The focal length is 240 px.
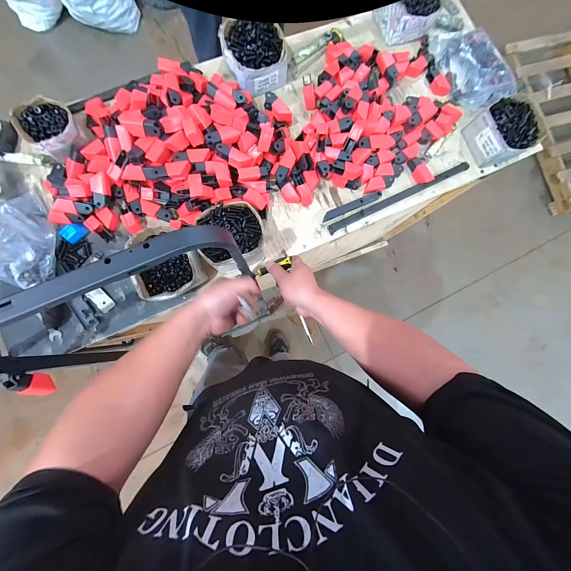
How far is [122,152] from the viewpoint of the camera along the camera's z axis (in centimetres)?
57.5

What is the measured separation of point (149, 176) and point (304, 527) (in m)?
0.691

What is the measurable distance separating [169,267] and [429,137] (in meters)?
0.836

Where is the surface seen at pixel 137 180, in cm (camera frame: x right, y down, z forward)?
(-35.6, -25.2, 58.4)

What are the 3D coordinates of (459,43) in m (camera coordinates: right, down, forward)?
(0.565, -0.784, 0.787)

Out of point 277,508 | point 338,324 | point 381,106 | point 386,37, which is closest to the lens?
point 277,508

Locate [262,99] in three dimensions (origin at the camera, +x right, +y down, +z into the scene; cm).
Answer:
(-6.8, -55.0, 71.8)

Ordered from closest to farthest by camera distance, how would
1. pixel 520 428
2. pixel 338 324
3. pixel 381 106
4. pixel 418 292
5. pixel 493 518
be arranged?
pixel 493 518
pixel 520 428
pixel 338 324
pixel 381 106
pixel 418 292

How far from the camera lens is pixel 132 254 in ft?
1.022

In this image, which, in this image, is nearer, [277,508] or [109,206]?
[277,508]

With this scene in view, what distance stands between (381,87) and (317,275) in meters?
0.903

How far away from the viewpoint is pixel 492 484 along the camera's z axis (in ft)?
0.585

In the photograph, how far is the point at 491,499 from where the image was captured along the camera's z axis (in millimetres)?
167

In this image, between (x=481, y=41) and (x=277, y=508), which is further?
(x=481, y=41)

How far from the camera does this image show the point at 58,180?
58.9cm

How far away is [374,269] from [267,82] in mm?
1014

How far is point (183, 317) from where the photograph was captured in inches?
13.88

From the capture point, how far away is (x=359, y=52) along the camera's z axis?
0.754m

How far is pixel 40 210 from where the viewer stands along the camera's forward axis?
0.607 m

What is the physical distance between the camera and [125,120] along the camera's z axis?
576mm

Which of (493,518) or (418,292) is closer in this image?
(493,518)

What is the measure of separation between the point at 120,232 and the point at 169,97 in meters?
0.364

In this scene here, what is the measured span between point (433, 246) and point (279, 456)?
166.7cm
